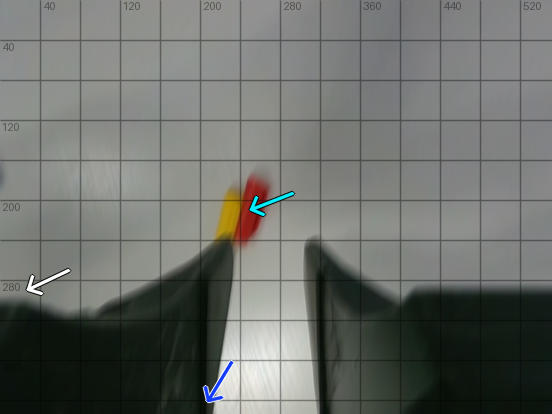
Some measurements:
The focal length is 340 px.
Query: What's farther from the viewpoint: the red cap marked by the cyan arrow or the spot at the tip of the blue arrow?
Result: red cap marked by the cyan arrow
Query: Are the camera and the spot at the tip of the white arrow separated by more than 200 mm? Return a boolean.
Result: True
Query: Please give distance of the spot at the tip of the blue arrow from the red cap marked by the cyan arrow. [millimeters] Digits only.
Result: 128
